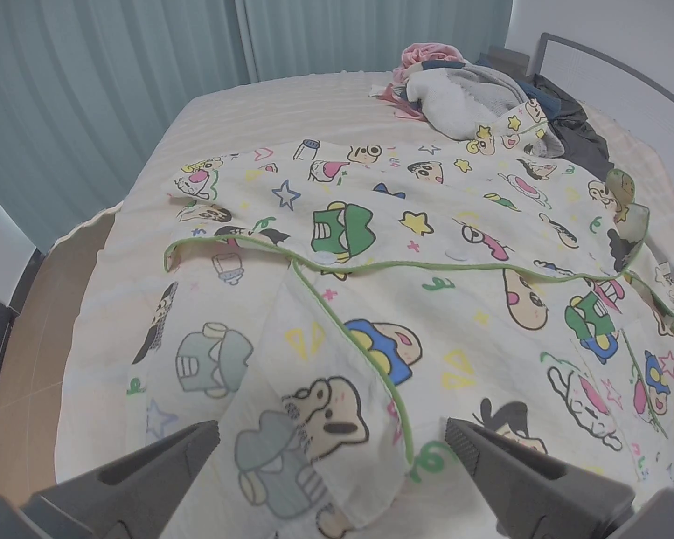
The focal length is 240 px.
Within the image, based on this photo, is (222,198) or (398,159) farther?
(398,159)

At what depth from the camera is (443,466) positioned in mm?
73

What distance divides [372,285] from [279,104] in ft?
1.791

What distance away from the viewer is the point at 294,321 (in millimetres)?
127

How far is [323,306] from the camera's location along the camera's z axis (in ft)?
0.427

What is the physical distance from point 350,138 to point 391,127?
0.081 metres

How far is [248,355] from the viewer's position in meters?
0.115

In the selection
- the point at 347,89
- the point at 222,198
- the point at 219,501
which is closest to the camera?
the point at 219,501

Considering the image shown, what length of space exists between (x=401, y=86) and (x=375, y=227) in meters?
0.432

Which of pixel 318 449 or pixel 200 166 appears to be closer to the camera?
pixel 318 449

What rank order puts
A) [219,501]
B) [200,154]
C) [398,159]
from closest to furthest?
[219,501], [398,159], [200,154]

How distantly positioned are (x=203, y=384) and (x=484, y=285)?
6.58 inches

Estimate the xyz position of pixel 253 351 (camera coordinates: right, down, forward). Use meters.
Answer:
(-0.043, 0.042, 0.116)

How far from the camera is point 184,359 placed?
11.6 centimetres

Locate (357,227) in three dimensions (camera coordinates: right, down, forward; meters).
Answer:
(0.014, -0.028, 0.163)

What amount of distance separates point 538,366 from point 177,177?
0.368 m

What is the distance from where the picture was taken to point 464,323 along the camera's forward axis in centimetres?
11.6

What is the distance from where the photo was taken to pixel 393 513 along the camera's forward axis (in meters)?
0.063

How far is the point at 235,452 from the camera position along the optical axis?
3.21 inches

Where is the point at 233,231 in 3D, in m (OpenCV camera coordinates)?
(-0.070, -0.027, 0.157)

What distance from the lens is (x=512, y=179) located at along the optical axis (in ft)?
0.772

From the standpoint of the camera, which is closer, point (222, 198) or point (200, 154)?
point (222, 198)

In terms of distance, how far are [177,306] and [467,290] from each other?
0.609 feet
